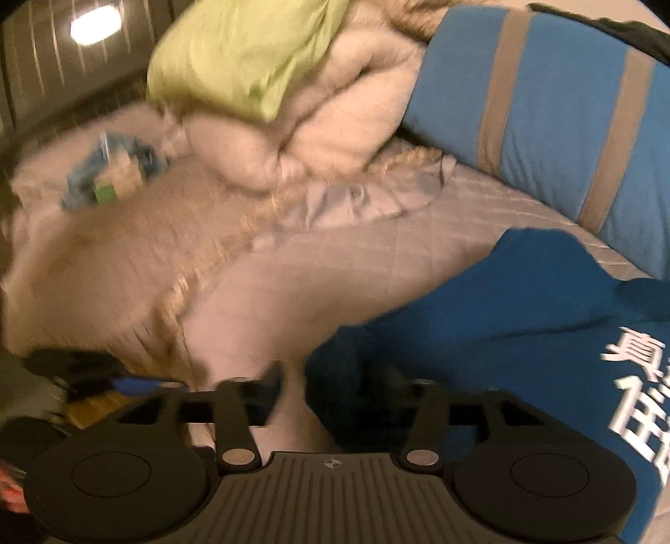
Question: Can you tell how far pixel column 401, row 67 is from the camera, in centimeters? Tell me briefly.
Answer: Pixel column 401, row 67 lies at roughly 40.0 centimeters from the camera.

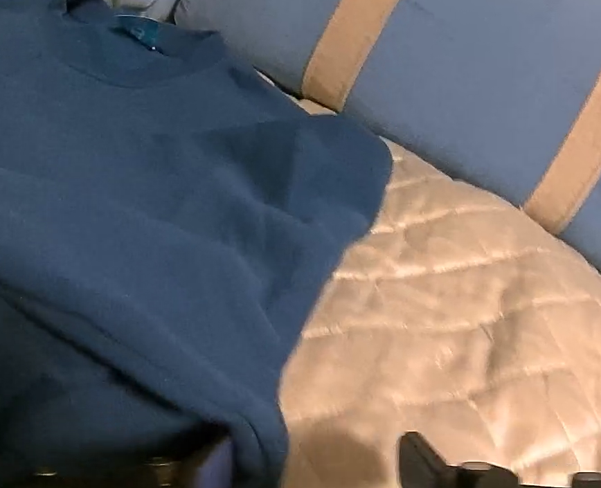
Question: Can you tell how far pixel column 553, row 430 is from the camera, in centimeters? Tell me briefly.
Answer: Pixel column 553, row 430 lies at roughly 22.1 centimeters from the camera.

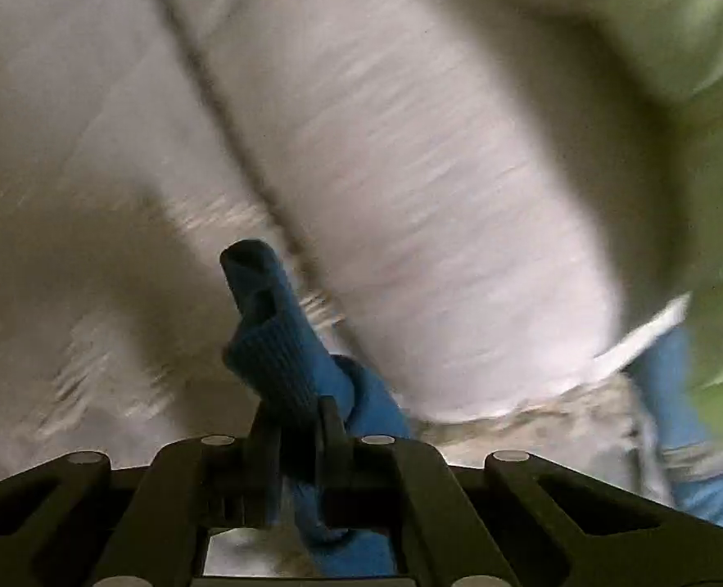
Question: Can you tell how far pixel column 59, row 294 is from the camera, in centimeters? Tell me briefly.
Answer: Pixel column 59, row 294 lies at roughly 20.7 centimeters from the camera.

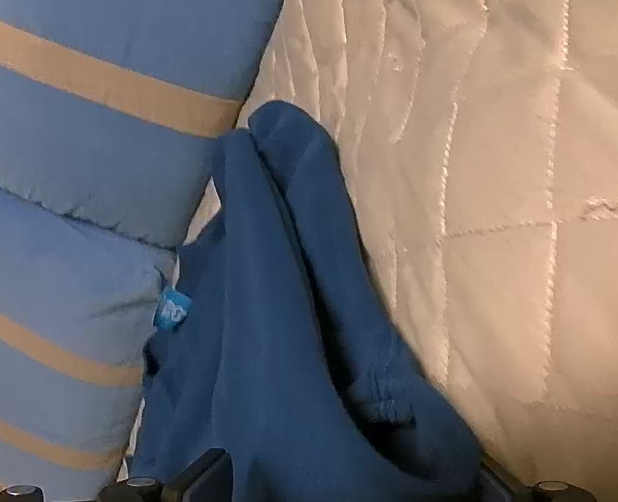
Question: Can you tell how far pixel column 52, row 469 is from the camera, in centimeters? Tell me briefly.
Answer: Pixel column 52, row 469 lies at roughly 73.7 centimeters from the camera.

